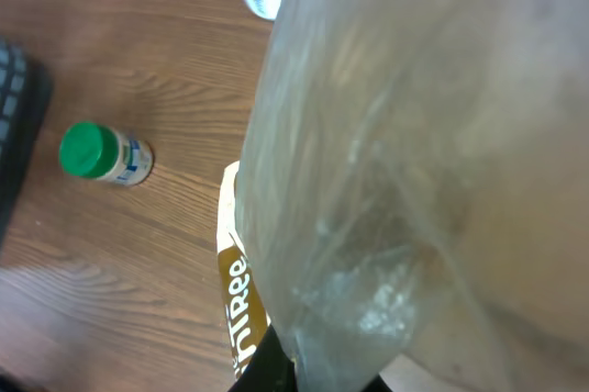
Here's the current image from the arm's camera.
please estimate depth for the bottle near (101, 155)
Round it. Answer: 41 cm
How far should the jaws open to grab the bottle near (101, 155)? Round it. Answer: 6 cm
